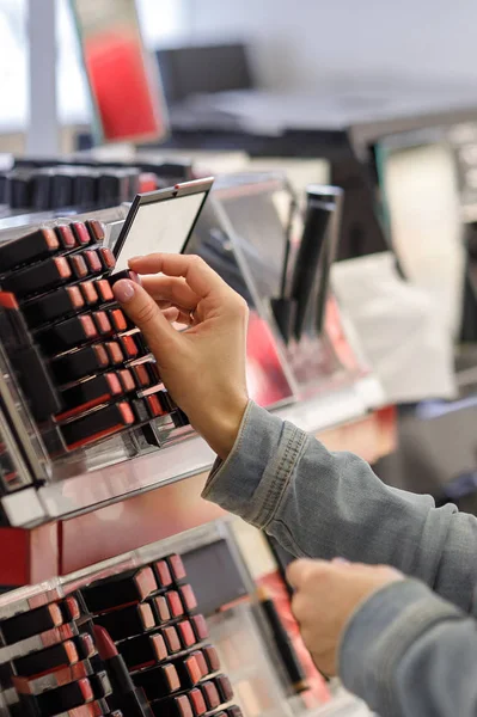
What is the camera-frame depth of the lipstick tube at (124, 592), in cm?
144.3
